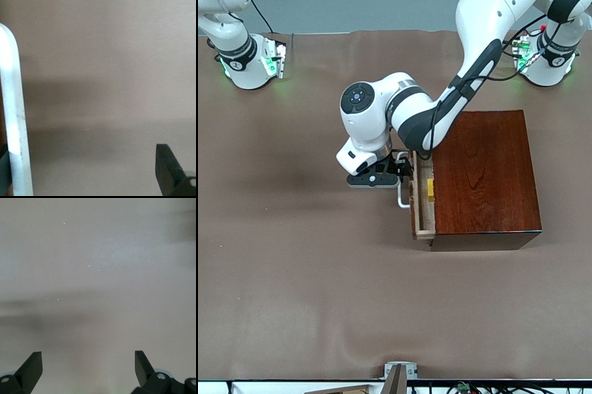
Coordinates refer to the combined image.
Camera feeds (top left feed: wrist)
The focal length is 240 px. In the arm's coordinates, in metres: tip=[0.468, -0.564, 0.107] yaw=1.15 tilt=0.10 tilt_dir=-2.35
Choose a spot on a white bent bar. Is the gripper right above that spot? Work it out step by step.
White bent bar: at (15, 103)
Where the gripper would land: (102, 115)
Gap right in the image ≈ -0.033 m
Gap up in the image ≈ 0.047 m
Image right, in the arm's axes = (cos(yaw), sin(yaw)) = (cos(1.15), sin(1.15)) = (0.408, 0.913)
Image up, in the arm's axes = (-sin(yaw), cos(yaw)) = (-0.913, 0.408)
Move = gap right * image right + gap up * image up = -0.033 * (0.408, 0.913) + 0.047 * (-0.913, 0.408) = (-0.056, -0.011) m
Goal = tip + move = (0.468, -0.564) + (-0.056, -0.011) = (0.412, -0.575) m
Length of the move = sqrt((-0.056)^2 + (-0.011)^2) = 0.057 m
Lined up (within 0.02 m)? 0.057 >= 0.02, so no
